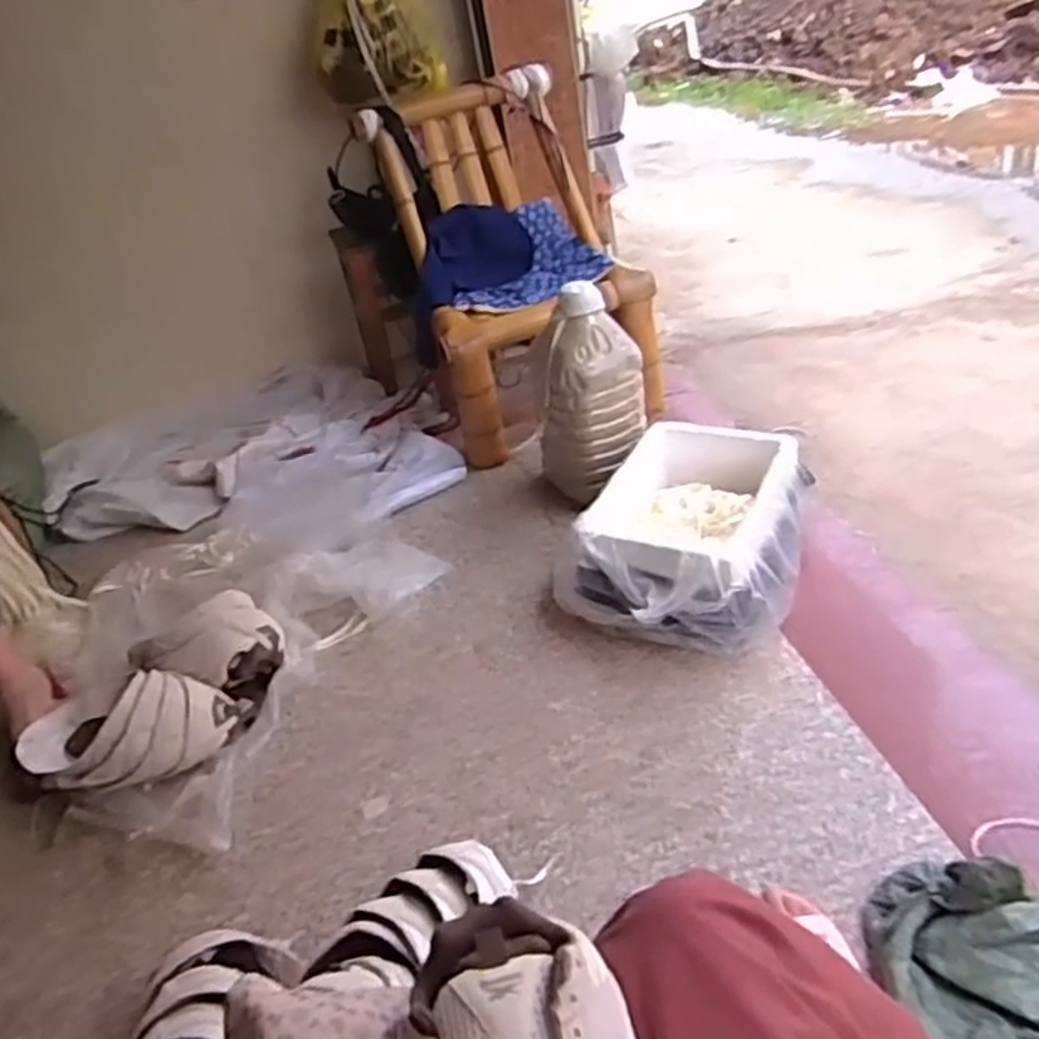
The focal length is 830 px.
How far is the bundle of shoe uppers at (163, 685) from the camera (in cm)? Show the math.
Endpoints: (46, 787), (269, 613)
Physical size ~ 42.4 cm
Size in pixels = sqrt((269 - 46)**2 + (787 - 613)**2) = 283 px
Depth = focal length * physical size / size in pixels = 830 * 42.4 / 283 = 124.4 cm
